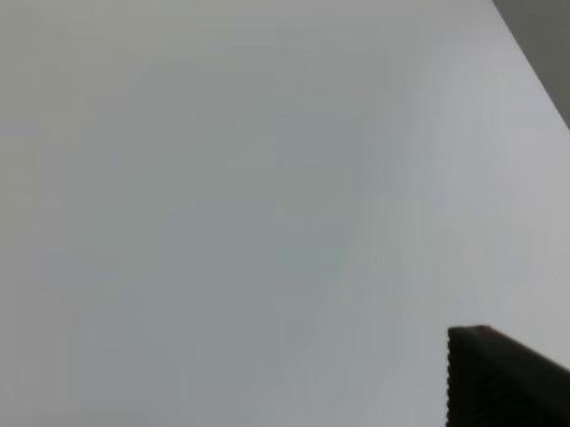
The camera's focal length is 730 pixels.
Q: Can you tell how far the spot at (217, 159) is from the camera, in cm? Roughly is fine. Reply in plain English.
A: That's 46 centimeters.
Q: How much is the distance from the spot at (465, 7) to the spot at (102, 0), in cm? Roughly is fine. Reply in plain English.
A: Around 28 centimeters.
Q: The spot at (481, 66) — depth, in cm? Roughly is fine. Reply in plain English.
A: Close to 51 centimeters.
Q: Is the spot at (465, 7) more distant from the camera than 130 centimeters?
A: nope
